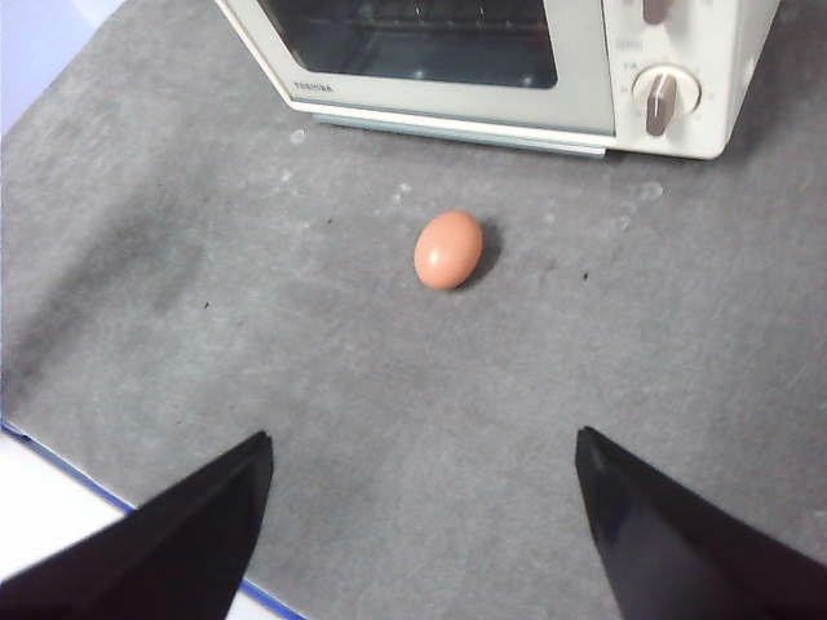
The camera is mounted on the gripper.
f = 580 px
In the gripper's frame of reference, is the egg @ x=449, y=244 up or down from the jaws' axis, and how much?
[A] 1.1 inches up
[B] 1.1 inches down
B
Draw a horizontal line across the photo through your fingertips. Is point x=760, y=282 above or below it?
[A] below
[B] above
B
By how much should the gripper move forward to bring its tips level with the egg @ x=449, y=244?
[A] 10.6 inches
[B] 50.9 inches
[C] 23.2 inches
A
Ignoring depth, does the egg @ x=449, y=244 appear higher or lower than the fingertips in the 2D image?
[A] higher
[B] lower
A
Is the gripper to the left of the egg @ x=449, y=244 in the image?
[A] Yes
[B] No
A
